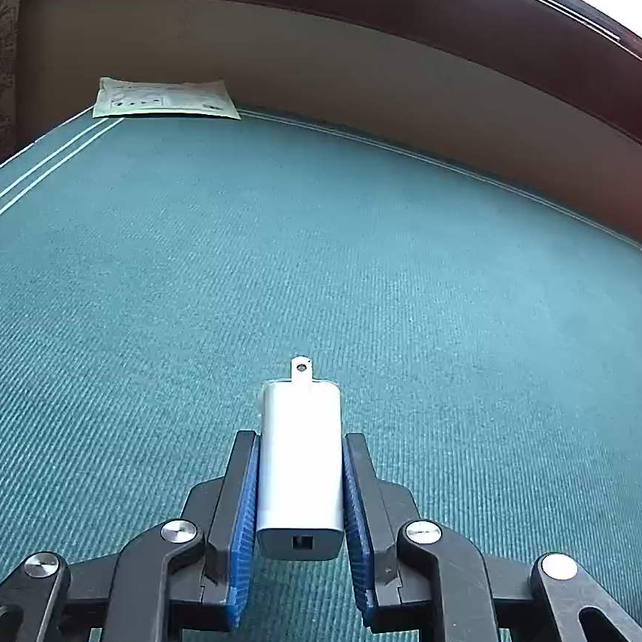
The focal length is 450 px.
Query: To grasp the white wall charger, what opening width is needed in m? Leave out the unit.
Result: 0.021
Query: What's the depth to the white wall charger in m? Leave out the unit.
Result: 0.105
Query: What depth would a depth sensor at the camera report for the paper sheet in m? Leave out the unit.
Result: 0.410
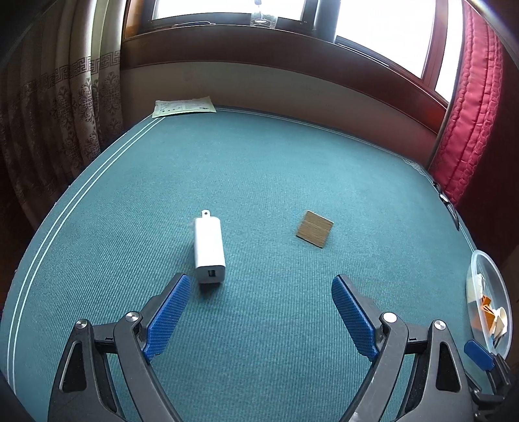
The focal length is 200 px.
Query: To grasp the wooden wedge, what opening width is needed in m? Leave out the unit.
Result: 0.030
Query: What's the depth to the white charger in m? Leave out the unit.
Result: 0.133
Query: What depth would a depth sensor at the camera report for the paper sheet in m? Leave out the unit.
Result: 0.389
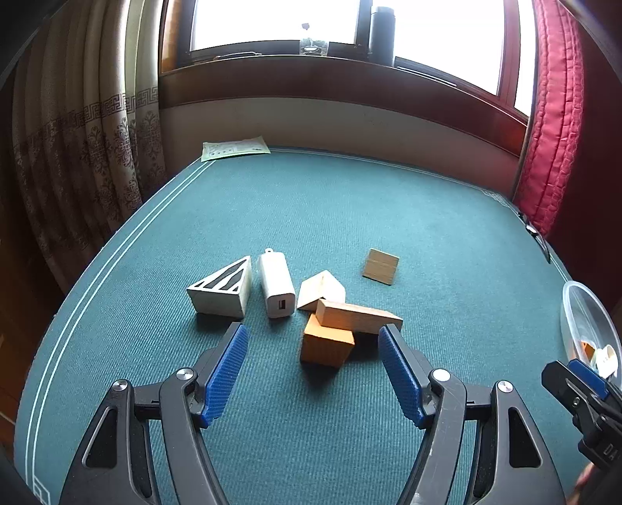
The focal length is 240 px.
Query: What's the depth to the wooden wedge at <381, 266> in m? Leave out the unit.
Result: 0.220
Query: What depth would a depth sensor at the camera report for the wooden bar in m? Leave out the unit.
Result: 0.150
